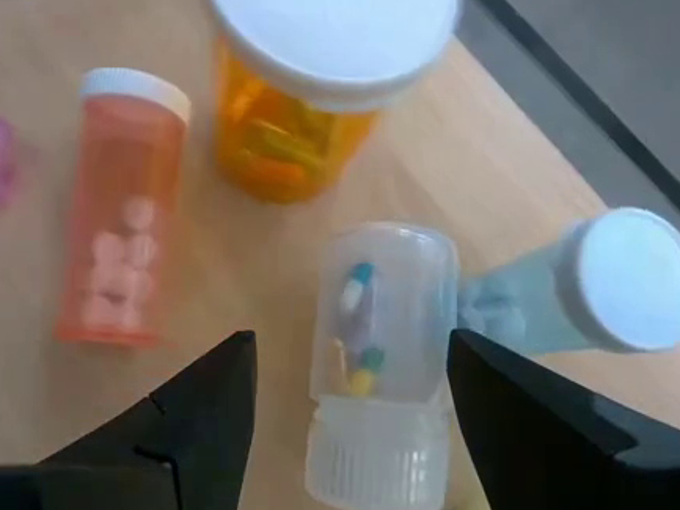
- Which side of the frame, right or left, would you cut away to lose the pale round cap near 630,291 while keeping the small medicine bottle near 135,109?
[1] right
[2] left
- 1
- Putting the pale round cap near 630,291 and the pale bluish-white cap near 338,46 in a lunchbox without changing their sideways order in the image, on which side does the pale bluish-white cap near 338,46 end up: left or right?
[1] right
[2] left
- 2
- Which side of the small medicine bottle near 135,109 do I put my fingers on to slide it farther from the gripper, right or left, in the camera view?
[1] left
[2] right
- 2
